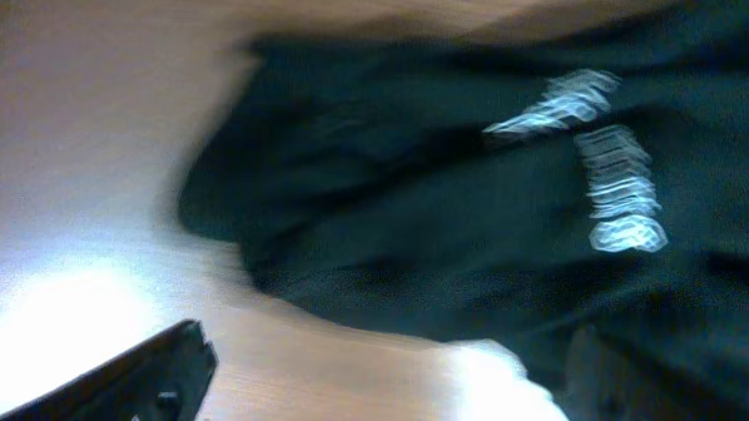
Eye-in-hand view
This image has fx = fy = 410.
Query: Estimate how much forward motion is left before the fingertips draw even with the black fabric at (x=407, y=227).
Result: That'd be 11.7 centimeters.
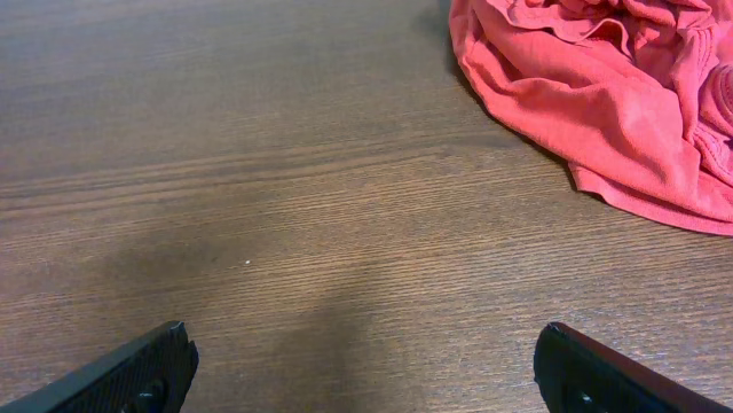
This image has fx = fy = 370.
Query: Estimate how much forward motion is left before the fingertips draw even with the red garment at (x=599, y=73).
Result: That'd be 16.3 centimeters.
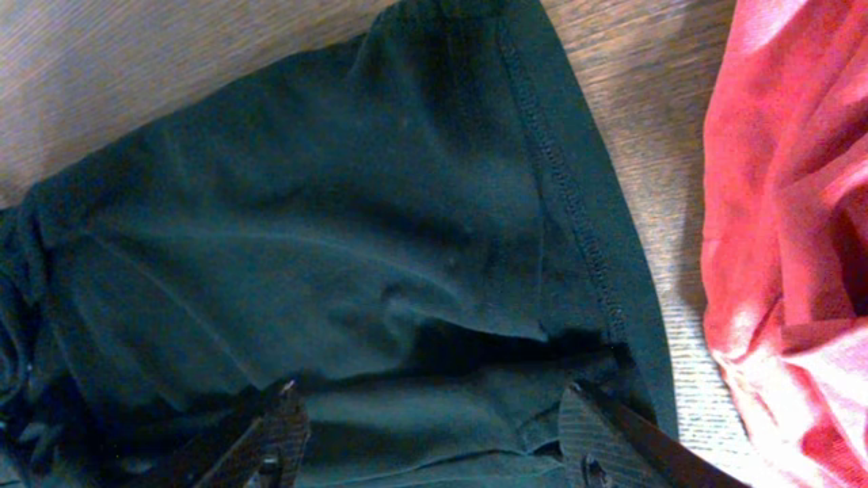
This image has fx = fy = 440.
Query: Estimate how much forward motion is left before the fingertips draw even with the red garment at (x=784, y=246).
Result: That'd be 2.2 centimeters.
